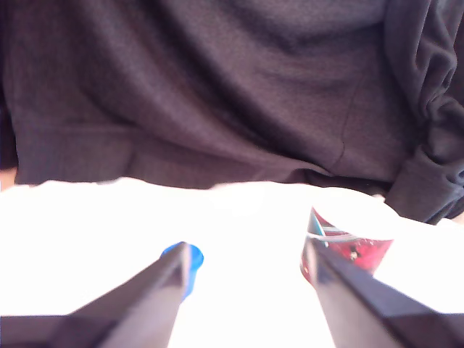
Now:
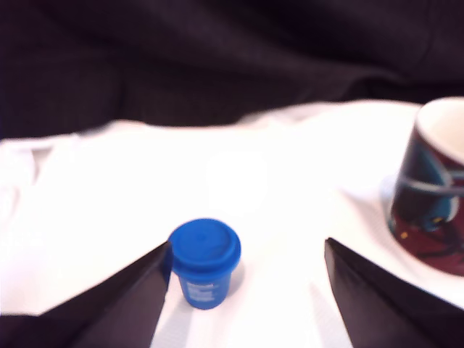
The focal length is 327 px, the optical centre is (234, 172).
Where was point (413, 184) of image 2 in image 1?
[311, 235]
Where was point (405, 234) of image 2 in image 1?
[306, 269]
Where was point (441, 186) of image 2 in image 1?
[321, 236]
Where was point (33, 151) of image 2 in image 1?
[64, 192]
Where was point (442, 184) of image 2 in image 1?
[322, 235]
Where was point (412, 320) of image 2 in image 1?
on the gripper
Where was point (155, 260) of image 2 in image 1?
on the gripper
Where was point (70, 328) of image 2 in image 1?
on the gripper
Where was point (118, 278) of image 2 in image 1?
on the gripper
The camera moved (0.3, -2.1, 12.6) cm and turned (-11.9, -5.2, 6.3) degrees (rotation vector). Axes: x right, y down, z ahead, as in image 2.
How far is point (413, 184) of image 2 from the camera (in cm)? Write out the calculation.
Match in image 1: (311, 235)
Lens distortion: small
Without the rotation = (311, 235) rotated by (11.9, 5.2, -6.3) degrees = (345, 157)
Parallax in x = 345 - 413 = -68 px
Pixels from centre = 345 - 234 = 111 px
Depth = (focal length * move right - pixels from centre * move ahead) / parallax = (327 * 0.3 - 111 * 12.6) / (-68) = (98.1 - 1398.6) / (-68) = -1300.5 / (-68) = 19.1 cm
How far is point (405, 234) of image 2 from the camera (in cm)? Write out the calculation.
Match in image 1: (306, 269)
Lens distortion: small
Without the rotation = (306, 269) rotated by (11.9, 5.2, -6.3) degrees = (341, 190)
Parallax in x = 341 - 405 = -64 px
Pixels from centre = 341 - 234 = 107 px
Depth = (focal length * move right - pixels from centre * move ahead) / parallax = (327 * 0.3 - 107 * 12.6) / (-64) = (98.1 - 1348.2) / (-64) = -1250.1 / (-64) = 19.5 cm
